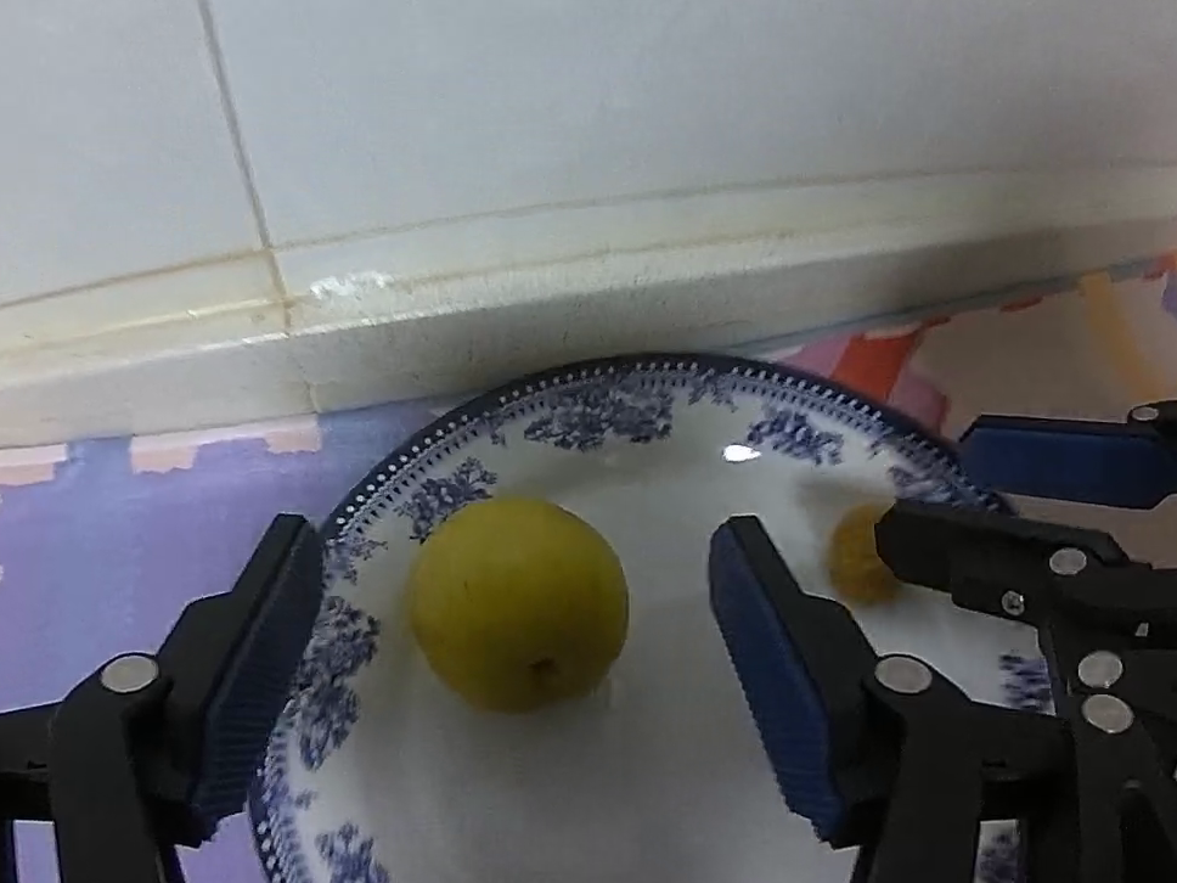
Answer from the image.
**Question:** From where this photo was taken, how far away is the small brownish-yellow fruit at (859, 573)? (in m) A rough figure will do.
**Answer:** Measured from the camera, the small brownish-yellow fruit at (859, 573) is 0.18m away.

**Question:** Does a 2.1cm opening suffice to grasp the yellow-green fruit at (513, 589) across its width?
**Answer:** Nope

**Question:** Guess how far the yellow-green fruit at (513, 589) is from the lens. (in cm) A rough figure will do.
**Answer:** The range from the camera to the yellow-green fruit at (513, 589) is 15cm.

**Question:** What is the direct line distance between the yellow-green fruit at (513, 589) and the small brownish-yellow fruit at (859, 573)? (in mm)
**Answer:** Taking depth into account, the yellow-green fruit at (513, 589) and the small brownish-yellow fruit at (859, 573) are 97mm apart.

